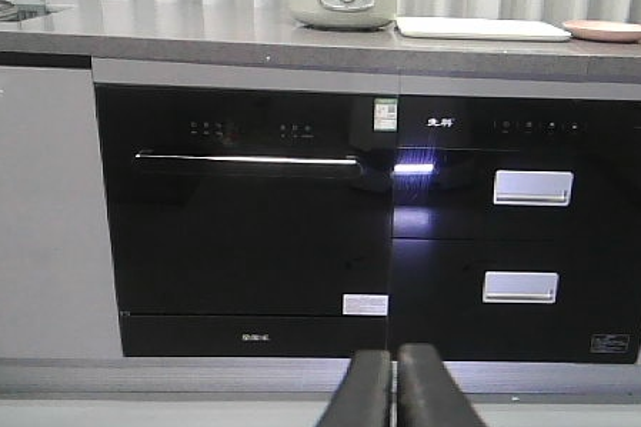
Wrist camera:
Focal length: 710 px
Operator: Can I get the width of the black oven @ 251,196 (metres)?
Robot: Just about 0.57 m.
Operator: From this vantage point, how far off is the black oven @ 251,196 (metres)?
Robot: 1.45 m, roughly.
